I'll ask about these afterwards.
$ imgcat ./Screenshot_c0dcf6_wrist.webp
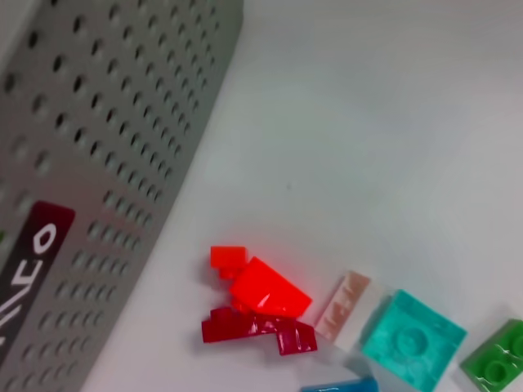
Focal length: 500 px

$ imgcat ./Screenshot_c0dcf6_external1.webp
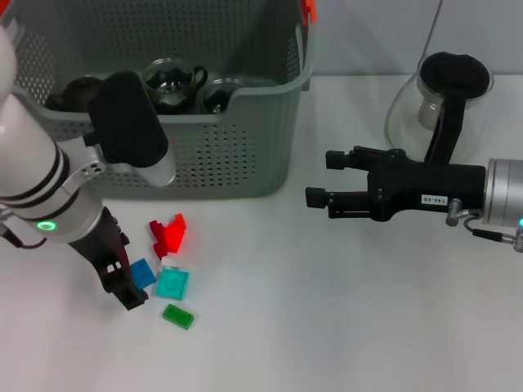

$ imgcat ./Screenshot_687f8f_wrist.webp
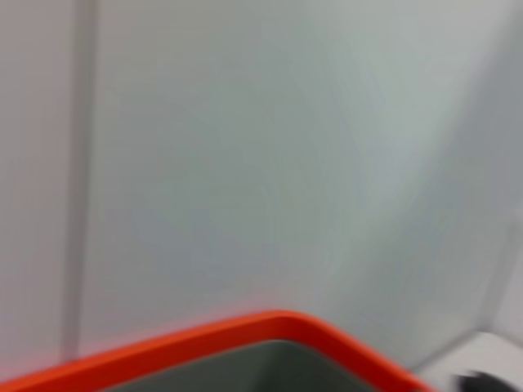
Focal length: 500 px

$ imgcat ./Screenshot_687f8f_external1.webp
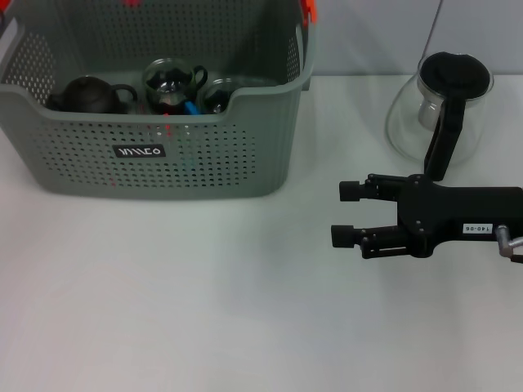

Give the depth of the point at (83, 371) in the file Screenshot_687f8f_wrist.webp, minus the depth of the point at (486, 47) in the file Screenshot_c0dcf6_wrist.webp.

6.6 cm

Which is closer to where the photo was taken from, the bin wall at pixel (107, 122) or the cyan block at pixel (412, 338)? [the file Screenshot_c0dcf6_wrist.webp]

The bin wall

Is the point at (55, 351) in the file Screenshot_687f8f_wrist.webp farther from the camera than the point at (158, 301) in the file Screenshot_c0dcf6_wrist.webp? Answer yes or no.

Yes

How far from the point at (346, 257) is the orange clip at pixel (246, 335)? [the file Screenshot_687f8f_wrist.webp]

14.4 cm

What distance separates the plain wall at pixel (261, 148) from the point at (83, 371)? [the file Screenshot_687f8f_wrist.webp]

19.3 cm

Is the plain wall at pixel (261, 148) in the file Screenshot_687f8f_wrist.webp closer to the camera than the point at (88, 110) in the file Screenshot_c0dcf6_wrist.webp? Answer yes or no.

No

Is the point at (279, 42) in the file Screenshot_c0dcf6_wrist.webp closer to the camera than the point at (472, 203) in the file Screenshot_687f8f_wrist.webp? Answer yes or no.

Yes

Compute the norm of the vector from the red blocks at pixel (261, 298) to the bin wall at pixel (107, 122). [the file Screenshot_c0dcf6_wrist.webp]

10.5 cm

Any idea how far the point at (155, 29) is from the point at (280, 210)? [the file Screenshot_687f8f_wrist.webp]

17.9 cm

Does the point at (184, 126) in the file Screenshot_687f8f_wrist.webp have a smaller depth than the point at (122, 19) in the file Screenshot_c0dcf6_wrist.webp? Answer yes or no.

No

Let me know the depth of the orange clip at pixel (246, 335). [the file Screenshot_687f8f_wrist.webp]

40.4 cm

